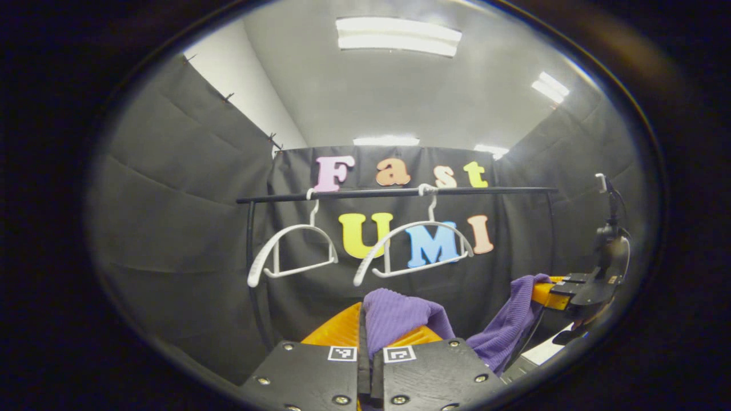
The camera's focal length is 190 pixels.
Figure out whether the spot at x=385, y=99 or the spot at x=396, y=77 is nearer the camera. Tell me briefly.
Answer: The spot at x=396, y=77 sits closer.
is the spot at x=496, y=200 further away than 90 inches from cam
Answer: no
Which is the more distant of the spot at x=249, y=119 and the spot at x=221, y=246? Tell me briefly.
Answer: I think the spot at x=249, y=119.
